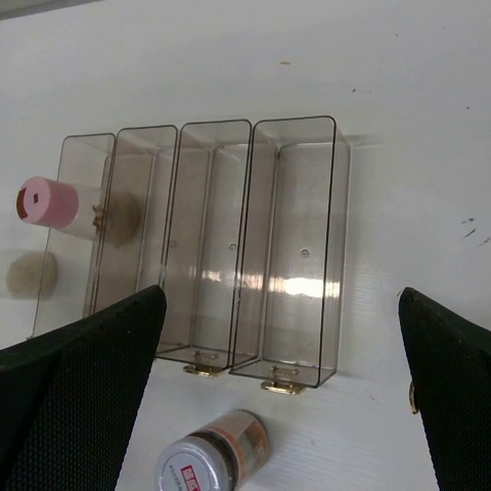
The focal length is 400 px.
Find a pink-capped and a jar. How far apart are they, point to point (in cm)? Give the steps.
Pink-capped: at (47, 204), depth: about 37.6 cm
Jar: at (222, 454), depth: about 31.4 cm
Gap in the image plane: about 27.0 cm
Depth gap = 37.6 - 31.4 = 6.2 cm
Total distance = sqrt(gap in the image plane^2 + depth gap^2) = sqrt(27.0^2 + 6.2^2) = 27.7 cm
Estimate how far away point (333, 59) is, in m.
0.412
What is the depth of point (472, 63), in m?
0.365
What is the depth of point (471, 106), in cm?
36.1
